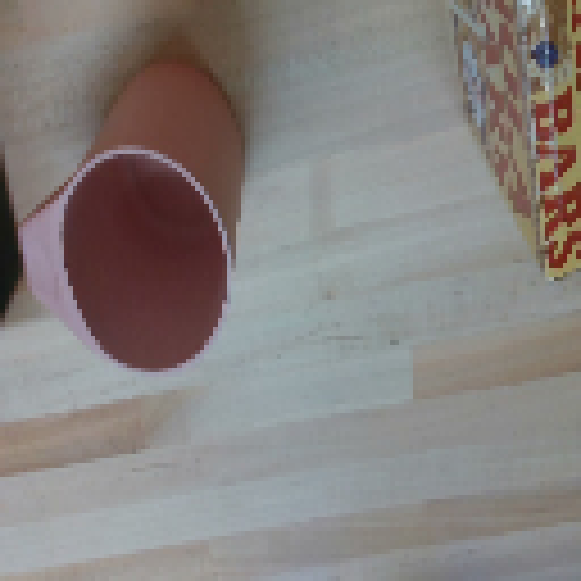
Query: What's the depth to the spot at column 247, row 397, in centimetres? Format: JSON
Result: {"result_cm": 39.9}
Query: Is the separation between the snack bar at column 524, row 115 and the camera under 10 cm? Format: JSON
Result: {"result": false}
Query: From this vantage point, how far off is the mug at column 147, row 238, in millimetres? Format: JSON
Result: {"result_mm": 338}
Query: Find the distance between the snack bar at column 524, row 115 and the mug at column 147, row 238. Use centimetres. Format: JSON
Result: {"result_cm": 21.6}
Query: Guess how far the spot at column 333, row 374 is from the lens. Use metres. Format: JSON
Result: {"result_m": 0.393}
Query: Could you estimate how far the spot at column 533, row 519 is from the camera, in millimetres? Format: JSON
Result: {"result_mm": 441}
